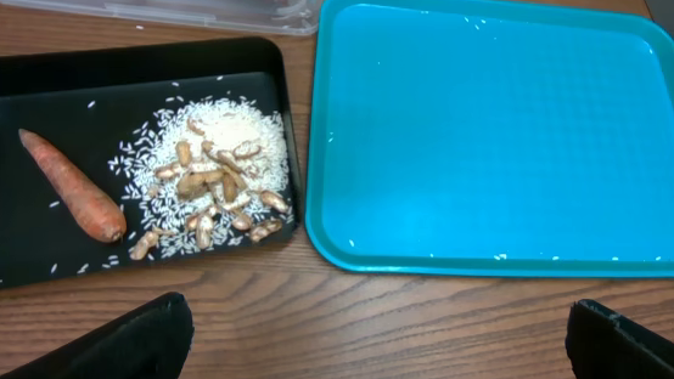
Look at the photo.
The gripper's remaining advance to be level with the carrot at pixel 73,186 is 195 millimetres.
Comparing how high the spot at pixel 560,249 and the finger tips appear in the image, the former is higher.
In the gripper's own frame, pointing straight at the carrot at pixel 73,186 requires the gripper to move down.
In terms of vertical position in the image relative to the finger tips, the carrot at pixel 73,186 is further up.
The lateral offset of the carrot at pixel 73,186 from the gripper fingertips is 236 millimetres left.
